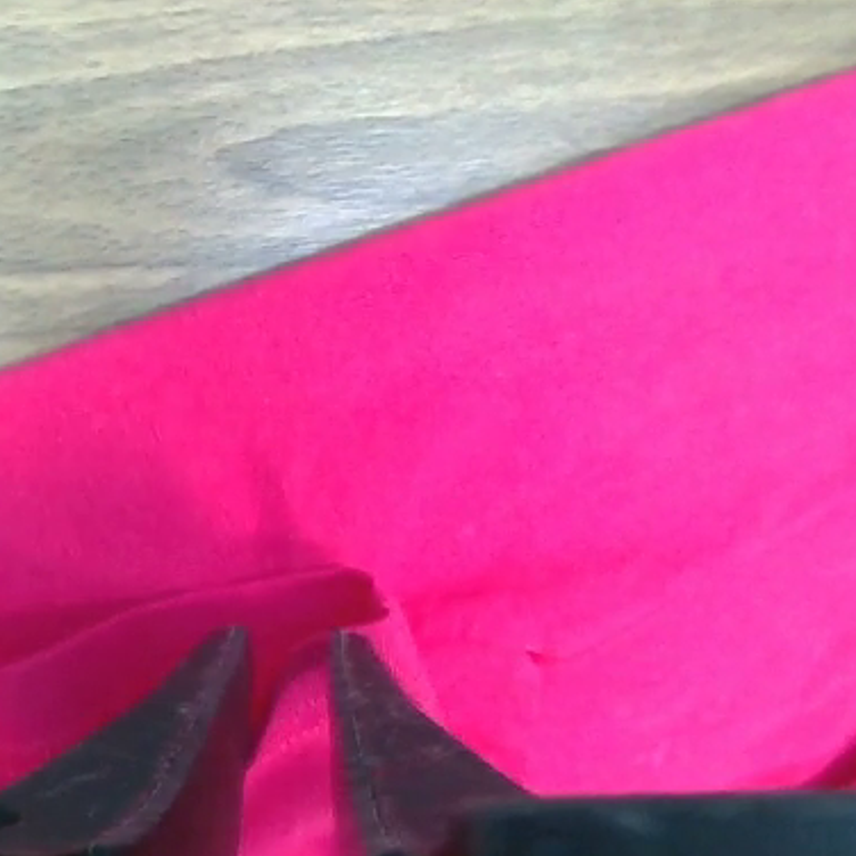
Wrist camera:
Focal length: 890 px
end effector to the cloth near (x=652, y=442) axial - 0.055 metres
the cloth near (x=652, y=442) side relative to gripper (left/right) - Right
